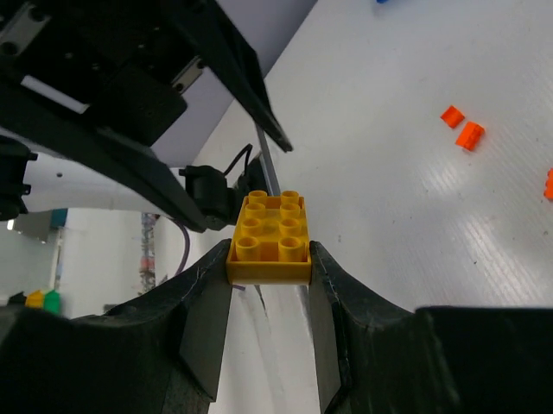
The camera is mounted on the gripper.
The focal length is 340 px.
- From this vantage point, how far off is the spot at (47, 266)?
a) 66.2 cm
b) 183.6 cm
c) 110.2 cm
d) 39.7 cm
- b
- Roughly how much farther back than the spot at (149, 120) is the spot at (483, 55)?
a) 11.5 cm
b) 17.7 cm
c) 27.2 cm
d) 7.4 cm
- a
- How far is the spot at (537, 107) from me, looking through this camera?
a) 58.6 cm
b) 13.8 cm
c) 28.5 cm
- c
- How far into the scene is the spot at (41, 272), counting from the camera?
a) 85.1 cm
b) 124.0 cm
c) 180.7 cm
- c
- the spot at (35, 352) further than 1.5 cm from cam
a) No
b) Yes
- b
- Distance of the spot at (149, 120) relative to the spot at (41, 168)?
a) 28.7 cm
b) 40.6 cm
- a
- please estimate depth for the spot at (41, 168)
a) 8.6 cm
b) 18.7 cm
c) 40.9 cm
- c
